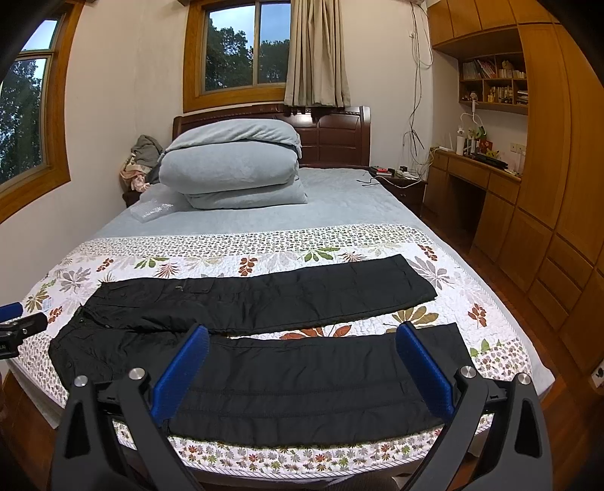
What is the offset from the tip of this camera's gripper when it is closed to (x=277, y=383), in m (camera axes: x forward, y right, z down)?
(0.210, -0.041, 0.169)

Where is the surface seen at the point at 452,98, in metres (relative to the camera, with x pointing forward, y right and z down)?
(1.569, 1.514, -1.593)

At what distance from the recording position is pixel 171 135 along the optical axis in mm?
1705

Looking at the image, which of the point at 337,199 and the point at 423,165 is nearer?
the point at 337,199

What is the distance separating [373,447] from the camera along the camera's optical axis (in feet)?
0.80

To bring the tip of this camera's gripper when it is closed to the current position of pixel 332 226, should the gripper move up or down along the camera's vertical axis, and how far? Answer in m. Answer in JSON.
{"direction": "up", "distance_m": 0.153}

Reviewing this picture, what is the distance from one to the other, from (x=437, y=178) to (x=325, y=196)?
1391mm

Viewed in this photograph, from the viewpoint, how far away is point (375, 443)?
0.25 meters

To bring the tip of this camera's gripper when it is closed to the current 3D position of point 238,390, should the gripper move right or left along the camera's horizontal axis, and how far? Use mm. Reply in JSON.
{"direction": "left", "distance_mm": 104}

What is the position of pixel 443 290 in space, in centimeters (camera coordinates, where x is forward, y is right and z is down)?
(51.7, 36.4, 8.6)

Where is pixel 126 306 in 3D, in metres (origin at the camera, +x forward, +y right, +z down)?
(0.457, -0.442, 0.123)

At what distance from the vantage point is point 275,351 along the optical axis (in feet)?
1.30

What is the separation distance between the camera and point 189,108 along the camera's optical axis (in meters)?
1.62

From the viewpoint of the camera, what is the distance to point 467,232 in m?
1.83

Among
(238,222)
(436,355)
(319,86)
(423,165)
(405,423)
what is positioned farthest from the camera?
(423,165)

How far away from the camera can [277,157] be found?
3.268 ft

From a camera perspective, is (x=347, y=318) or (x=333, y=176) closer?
(x=347, y=318)

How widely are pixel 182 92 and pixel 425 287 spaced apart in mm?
2335

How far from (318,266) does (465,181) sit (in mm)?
1860

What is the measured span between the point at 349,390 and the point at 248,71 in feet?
7.55

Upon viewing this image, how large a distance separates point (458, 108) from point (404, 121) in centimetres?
72.4

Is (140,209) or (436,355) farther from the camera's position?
(140,209)

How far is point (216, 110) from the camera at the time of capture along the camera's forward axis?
5.337 ft

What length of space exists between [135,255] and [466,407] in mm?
948

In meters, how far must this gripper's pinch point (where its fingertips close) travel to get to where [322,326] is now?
0.35

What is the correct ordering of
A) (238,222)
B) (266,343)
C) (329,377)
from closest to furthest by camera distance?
(329,377) < (266,343) < (238,222)

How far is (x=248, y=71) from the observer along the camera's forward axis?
1.55m
